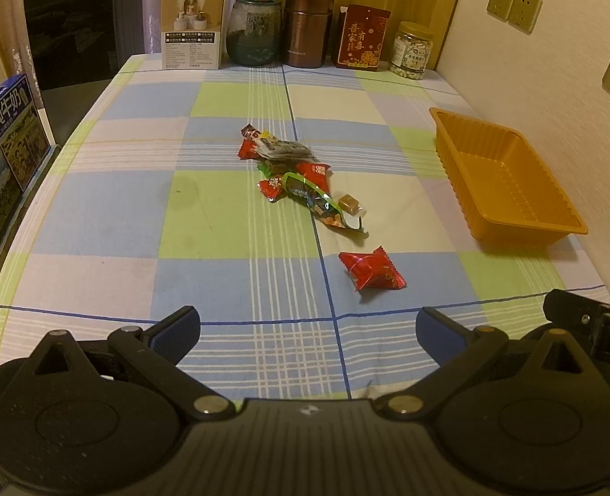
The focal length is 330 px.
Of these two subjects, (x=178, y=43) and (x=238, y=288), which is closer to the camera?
(x=238, y=288)

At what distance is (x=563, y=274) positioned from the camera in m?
0.392

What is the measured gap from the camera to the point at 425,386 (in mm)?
68

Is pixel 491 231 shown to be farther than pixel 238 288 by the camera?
Yes

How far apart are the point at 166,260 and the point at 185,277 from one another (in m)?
0.032

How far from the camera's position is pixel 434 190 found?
470 millimetres

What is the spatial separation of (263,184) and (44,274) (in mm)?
295

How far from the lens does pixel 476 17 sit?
0.619 m

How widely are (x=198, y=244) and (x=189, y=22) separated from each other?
52.0cm

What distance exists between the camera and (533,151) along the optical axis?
487mm

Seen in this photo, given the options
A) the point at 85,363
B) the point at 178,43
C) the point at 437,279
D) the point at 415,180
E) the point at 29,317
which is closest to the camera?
the point at 85,363

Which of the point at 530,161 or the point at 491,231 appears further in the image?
the point at 530,161

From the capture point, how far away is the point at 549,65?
44.7 cm

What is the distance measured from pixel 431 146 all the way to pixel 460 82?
1.233 ft

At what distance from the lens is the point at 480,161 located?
548 millimetres

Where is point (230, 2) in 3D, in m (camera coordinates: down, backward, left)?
(-0.545, -0.585, 0.169)

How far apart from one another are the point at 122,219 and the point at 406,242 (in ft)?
1.139

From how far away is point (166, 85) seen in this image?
1.917 ft

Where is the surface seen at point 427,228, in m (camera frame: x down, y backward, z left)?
(-0.025, -0.417, -0.161)

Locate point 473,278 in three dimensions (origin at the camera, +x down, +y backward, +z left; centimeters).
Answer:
(4.0, -37.1, -20.6)

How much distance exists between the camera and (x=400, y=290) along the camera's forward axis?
1.144 feet

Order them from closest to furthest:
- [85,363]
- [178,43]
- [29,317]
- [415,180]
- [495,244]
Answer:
1. [85,363]
2. [29,317]
3. [495,244]
4. [415,180]
5. [178,43]

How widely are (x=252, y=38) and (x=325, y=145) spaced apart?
35.7 centimetres
